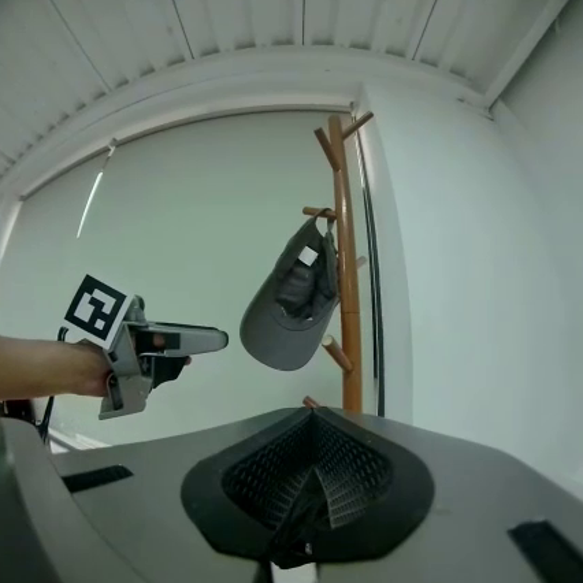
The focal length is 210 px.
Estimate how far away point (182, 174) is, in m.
0.840
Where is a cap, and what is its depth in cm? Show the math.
Location: (292, 314)
Opposite edges: (260, 363), (335, 243)
Size in pixels = sqrt((335 - 260)**2 + (363 - 243)**2) = 142 px
Physical size ~ 24.0 cm
Depth = focal length * physical size / size in pixels = 210 * 24.0 / 142 = 35.5 cm
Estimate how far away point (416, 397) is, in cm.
56.7
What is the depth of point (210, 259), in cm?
80.5
